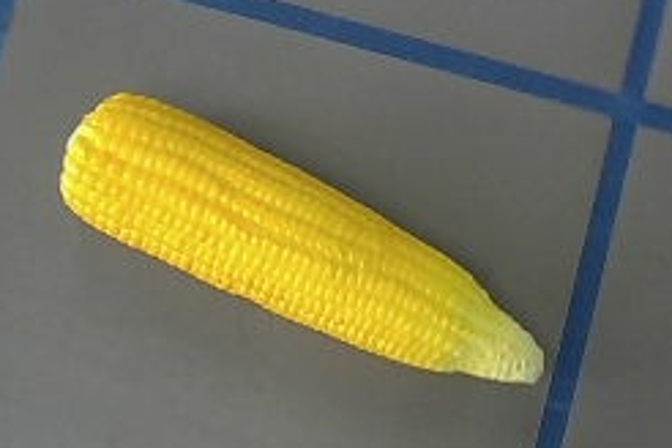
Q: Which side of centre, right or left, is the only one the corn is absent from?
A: right
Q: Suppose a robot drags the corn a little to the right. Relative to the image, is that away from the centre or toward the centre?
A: toward the centre
